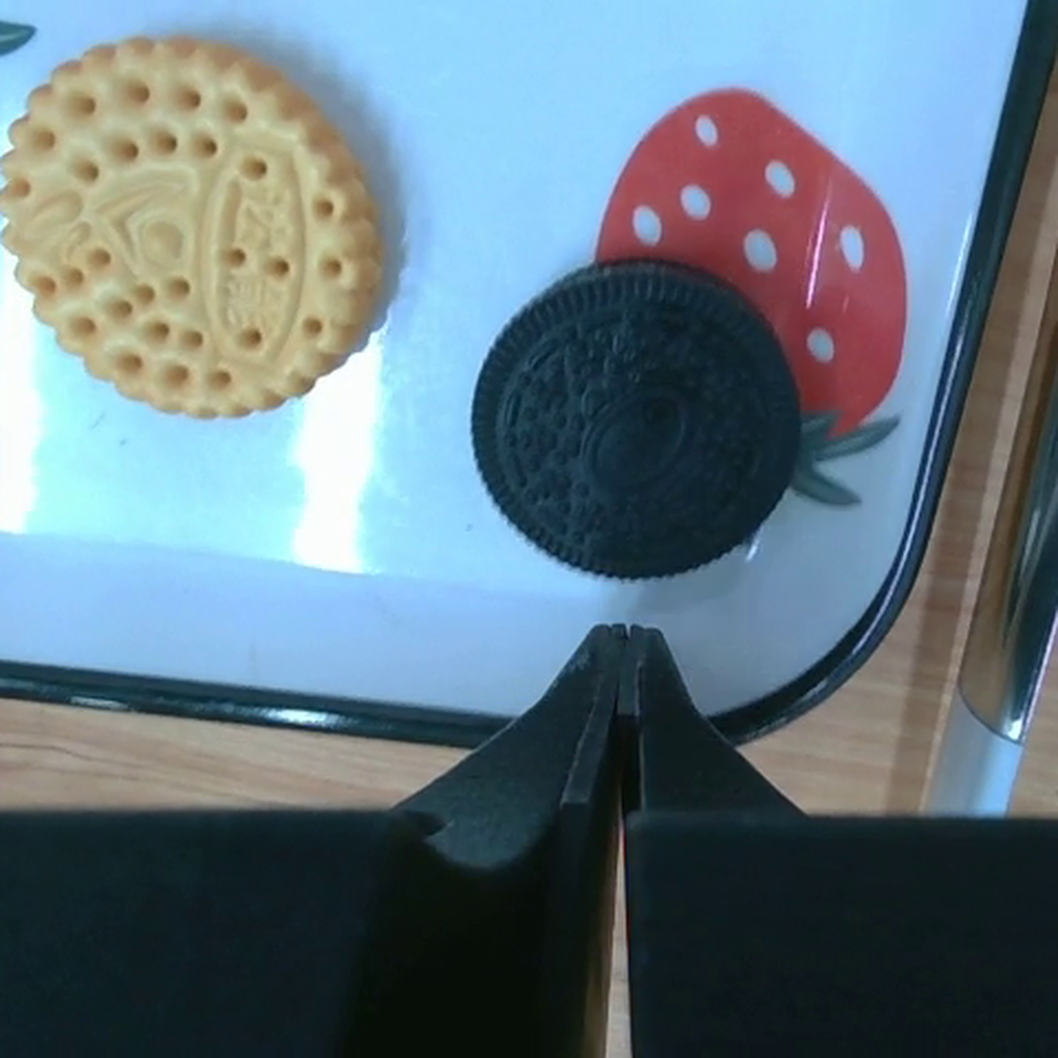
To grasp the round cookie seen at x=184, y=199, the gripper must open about 1.9 in.
